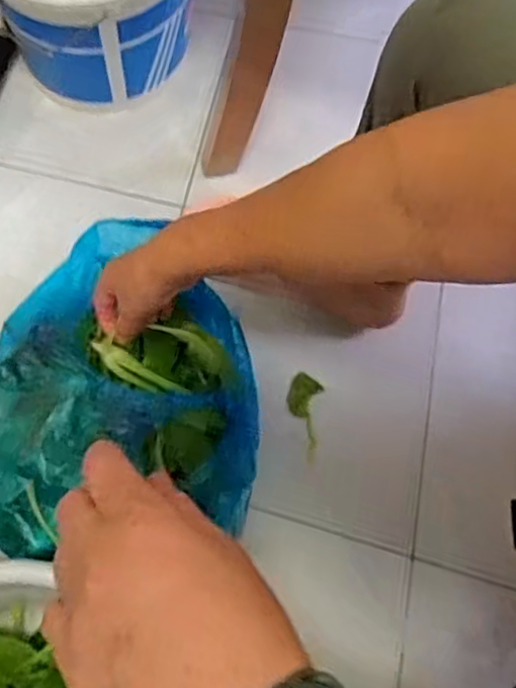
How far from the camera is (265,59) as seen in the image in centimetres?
78.5

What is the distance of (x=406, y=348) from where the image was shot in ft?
2.479

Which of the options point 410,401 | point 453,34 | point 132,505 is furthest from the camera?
point 410,401

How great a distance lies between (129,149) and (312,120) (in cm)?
22.7

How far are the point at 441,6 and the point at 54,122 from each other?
0.575 metres

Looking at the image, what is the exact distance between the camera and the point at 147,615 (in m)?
0.254

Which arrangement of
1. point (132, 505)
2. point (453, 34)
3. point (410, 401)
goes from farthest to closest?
point (410, 401)
point (453, 34)
point (132, 505)

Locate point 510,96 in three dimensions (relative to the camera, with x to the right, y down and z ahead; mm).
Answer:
(108, -109, 305)

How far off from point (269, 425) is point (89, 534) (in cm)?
46.6

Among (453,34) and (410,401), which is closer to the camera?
(453,34)

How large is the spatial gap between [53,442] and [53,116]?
43.0cm

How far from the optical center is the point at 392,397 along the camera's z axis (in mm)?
759

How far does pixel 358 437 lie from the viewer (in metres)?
0.753

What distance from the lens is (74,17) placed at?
605 millimetres

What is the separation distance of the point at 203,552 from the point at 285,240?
0.628 feet

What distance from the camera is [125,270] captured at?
0.549 metres

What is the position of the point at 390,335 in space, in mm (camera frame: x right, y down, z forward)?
(129, -17, 753)

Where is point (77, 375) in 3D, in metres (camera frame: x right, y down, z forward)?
(-0.161, 0.025, 0.607)

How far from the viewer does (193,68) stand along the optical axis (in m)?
0.820

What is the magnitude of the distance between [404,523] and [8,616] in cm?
37.8

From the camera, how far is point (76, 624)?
26.5 centimetres

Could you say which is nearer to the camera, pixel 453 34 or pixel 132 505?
pixel 132 505
